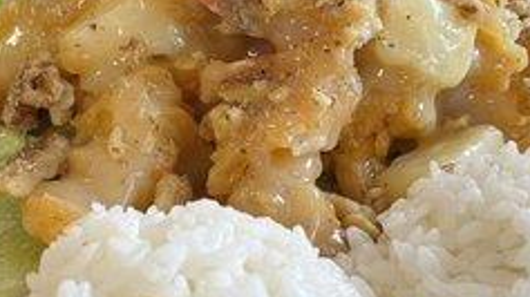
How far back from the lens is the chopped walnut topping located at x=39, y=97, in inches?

It's roughly 19.0 in from the lens.

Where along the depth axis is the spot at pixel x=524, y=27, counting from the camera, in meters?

Roughly 0.526 m.

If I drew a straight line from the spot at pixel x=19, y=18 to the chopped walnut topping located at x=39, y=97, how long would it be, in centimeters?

approx 3.7 cm

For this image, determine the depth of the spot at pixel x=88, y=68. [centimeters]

Close to 48.5 cm.

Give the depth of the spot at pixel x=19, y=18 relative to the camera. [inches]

Roughly 20.2 in.

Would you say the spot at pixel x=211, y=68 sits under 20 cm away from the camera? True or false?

False.

